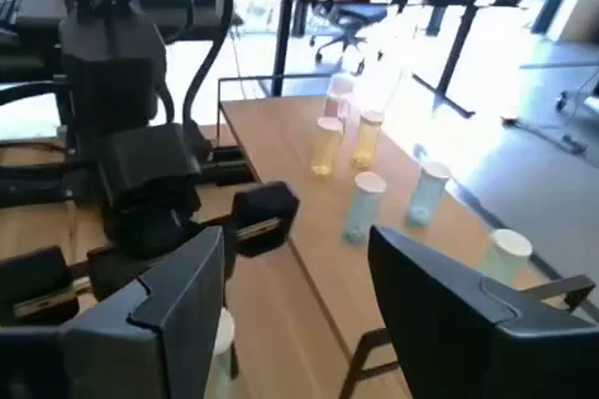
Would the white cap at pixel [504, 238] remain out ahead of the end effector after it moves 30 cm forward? No
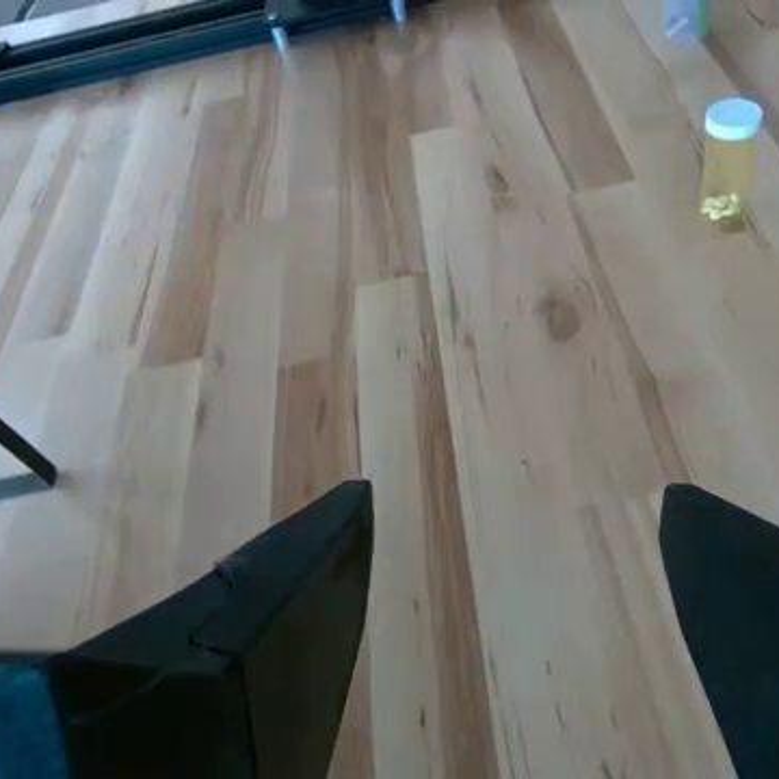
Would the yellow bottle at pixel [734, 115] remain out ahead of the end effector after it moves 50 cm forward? No
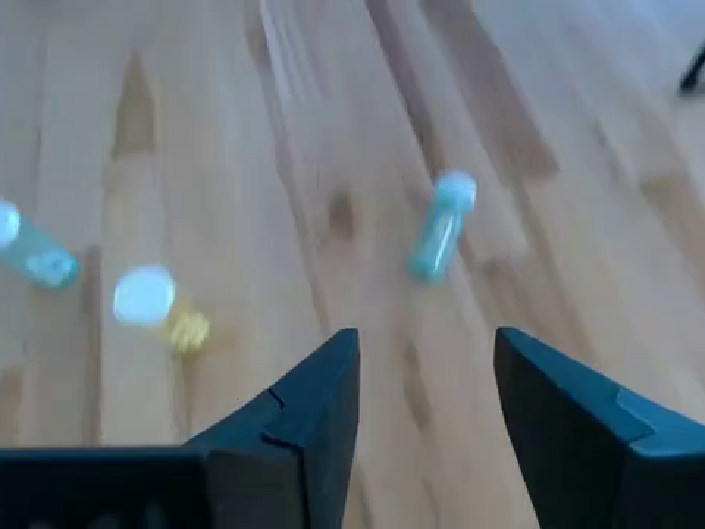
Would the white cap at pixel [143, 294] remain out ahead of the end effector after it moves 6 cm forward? Yes
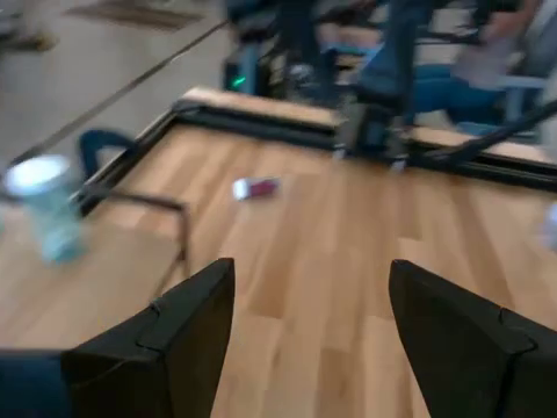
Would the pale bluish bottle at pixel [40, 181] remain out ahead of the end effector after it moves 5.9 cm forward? Yes
